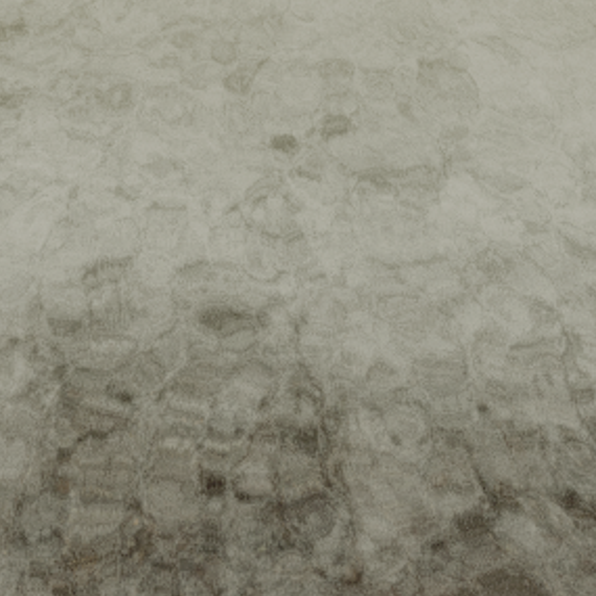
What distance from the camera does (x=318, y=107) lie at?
15.6 feet

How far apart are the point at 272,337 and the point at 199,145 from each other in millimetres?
1569

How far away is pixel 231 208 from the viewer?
408 cm

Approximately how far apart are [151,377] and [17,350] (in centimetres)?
67

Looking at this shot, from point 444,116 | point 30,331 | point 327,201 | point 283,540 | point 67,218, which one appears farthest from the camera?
point 444,116

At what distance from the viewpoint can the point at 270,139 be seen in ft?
14.8

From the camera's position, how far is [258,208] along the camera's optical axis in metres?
4.10

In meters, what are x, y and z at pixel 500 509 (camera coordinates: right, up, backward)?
(0.89, -0.89, -3.14)

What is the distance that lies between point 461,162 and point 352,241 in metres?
1.15

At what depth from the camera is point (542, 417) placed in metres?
3.44

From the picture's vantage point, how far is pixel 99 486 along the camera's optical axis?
3030 mm

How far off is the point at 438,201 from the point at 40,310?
8.04 ft

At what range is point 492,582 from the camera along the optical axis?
2961mm

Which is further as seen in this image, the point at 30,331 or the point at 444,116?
the point at 444,116

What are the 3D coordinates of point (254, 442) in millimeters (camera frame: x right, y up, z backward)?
(-195, -621, -3214)

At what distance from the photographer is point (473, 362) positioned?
3.58 metres

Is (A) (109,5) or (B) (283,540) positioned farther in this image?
(A) (109,5)

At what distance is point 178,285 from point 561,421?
2062 millimetres

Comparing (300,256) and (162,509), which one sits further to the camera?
(300,256)

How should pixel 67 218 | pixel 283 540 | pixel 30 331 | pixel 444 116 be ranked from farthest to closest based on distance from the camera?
1. pixel 444 116
2. pixel 67 218
3. pixel 30 331
4. pixel 283 540

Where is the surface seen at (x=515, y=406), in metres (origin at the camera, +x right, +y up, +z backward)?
(1.08, -0.51, -3.46)

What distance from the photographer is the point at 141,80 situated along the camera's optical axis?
4.75m

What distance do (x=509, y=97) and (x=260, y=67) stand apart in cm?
199
